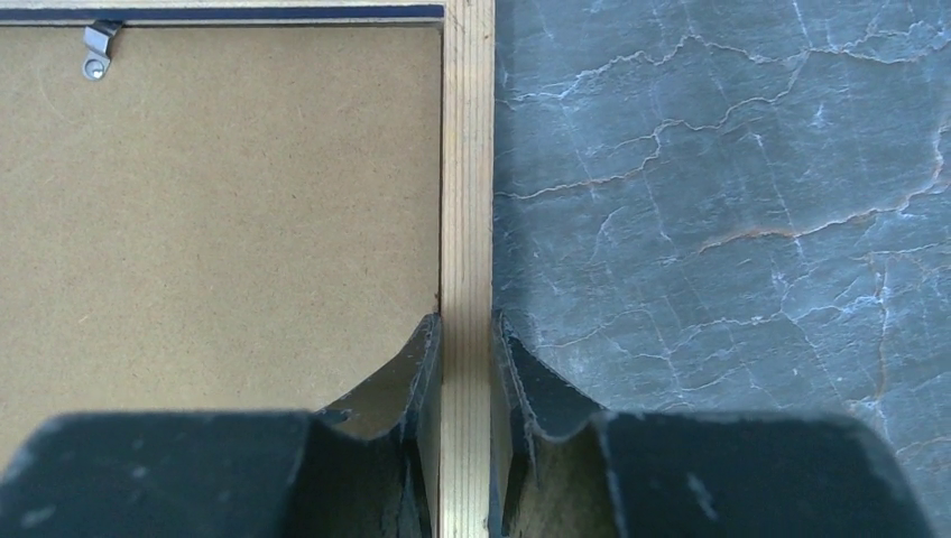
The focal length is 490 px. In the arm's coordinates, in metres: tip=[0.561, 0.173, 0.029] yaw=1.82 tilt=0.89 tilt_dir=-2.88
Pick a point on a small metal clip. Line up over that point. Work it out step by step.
Small metal clip: pixel (100, 30)
Going straight down, the gripper lands at: (468, 324)
Gap right in the picture ≈ -0.117 m
Gap up in the picture ≈ 0.094 m
Picture right, in the arm's axes = (cos(yaw), sin(yaw)) = (cos(1.82), sin(1.82)) = (-0.247, 0.969)
Picture up, in the arm's axes = (-sin(yaw), cos(yaw)) = (-0.969, -0.247)
Move = gap right × picture right + gap up × picture up = -0.117 × (-0.247, 0.969) + 0.094 × (-0.969, -0.247) = (-0.062, -0.137) m
New position = tip + move = (0.561, 0.173) + (-0.062, -0.137) = (0.499, 0.036) m
Distance to move = √((-0.062)² + (-0.137)²) = 0.150 m
Already lined up (within 0.02 m)? 0.150 ≥ 0.02, so no
